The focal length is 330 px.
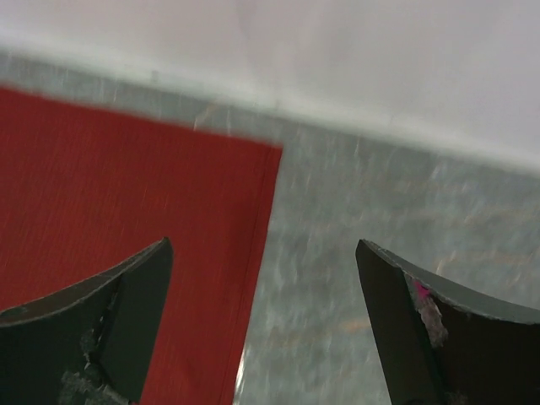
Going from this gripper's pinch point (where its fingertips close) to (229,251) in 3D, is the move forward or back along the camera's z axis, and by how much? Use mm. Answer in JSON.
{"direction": "forward", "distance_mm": 107}

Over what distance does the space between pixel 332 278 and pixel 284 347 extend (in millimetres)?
65

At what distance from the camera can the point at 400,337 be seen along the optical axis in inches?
4.06

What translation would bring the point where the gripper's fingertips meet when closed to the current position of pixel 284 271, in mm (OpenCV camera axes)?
(15, 33, 112)

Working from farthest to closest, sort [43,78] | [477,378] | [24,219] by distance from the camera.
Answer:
[43,78] → [24,219] → [477,378]

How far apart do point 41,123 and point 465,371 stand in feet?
0.965

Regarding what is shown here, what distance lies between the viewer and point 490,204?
30.9 centimetres

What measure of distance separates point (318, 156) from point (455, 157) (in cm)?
13.7

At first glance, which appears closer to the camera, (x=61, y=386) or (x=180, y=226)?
(x=61, y=386)

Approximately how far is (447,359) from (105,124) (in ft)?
0.872

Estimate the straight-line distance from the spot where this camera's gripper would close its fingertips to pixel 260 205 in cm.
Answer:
12.0

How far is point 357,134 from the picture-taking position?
0.971ft

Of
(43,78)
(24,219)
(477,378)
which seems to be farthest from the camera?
(43,78)

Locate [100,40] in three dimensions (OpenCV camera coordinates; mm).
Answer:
(-133, -129, 258)

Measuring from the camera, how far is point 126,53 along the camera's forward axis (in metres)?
0.262

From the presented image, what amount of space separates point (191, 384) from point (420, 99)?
286 millimetres

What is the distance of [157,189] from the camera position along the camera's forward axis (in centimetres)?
25.4

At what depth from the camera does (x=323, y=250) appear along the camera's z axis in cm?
27.0

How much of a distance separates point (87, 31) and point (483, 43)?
0.299 metres

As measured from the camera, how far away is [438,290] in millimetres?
89

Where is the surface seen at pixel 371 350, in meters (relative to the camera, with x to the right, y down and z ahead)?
(0.083, 0.118, 0.263)

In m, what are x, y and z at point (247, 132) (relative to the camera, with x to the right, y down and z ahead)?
(-0.017, -0.059, 0.277)

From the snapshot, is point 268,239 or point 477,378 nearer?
point 477,378

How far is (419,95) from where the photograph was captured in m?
0.273

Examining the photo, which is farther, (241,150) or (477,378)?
(241,150)

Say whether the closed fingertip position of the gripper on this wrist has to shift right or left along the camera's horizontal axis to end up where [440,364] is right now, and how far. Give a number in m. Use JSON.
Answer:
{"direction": "right", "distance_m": 0.044}

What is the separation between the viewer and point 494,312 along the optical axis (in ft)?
0.232
